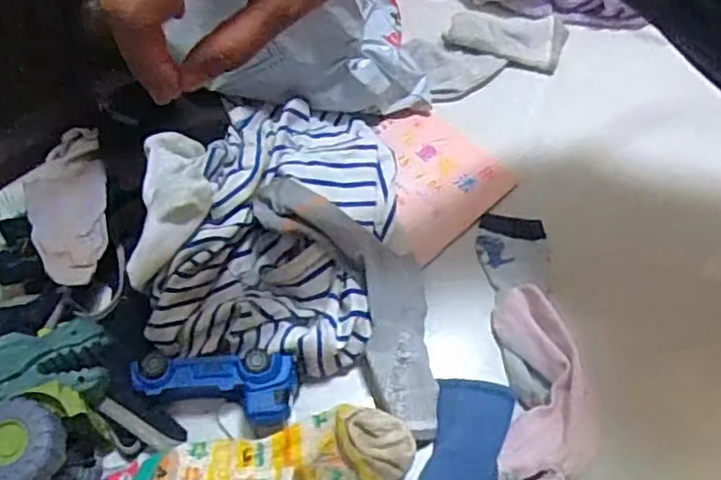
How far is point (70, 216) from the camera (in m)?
0.573
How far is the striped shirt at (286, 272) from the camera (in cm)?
56.9
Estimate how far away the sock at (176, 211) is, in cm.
53.9
